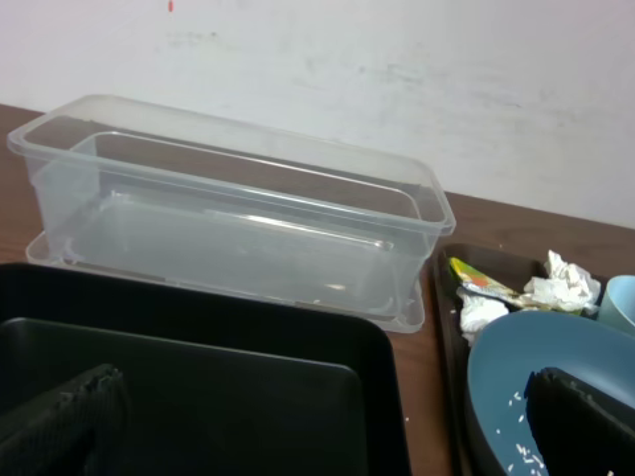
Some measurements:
Operator: Is the tub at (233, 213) left or right of the robot hand?
A. right
B. left
Robot: B.
Operator: Report the distance the tub lies ahead of the fingertips along the gripper's heading.
A. 12.8 centimeters
B. 21.7 centimeters
Robot: B.
